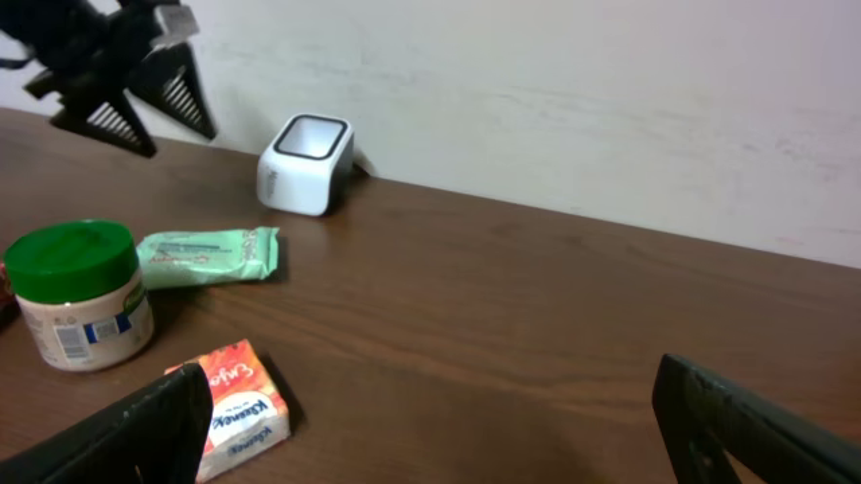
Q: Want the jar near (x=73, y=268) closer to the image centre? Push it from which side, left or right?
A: Left
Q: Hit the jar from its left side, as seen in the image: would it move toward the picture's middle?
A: Yes
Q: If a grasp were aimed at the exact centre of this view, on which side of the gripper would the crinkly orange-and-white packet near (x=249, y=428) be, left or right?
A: Left
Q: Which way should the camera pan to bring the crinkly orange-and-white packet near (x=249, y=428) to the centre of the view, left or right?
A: Left
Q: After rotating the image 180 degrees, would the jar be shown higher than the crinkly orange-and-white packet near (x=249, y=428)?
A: No
